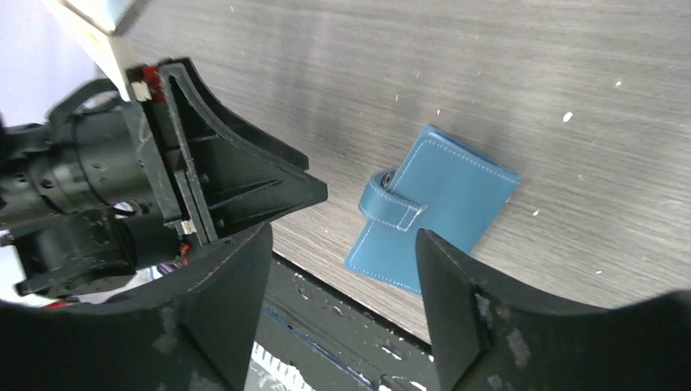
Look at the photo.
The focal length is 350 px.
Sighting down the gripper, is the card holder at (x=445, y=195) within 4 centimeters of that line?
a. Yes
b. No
b.
